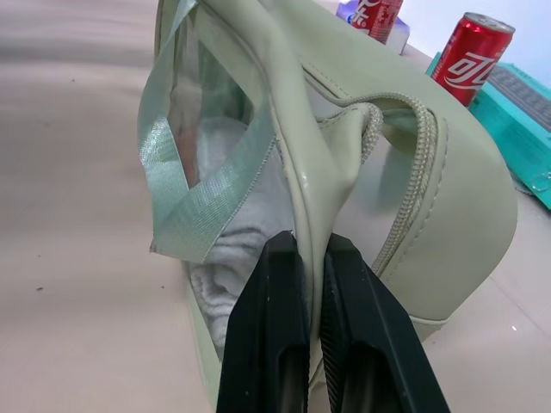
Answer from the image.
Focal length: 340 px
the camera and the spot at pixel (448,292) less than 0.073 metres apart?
No
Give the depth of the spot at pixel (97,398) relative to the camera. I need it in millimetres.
About 166 millimetres.
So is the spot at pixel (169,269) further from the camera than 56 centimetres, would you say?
No
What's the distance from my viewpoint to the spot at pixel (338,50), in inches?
Estimated at 5.0 inches.
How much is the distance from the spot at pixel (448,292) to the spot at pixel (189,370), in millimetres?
Around 140 millimetres, point to point.
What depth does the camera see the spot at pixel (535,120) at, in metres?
0.409 metres, roughly.
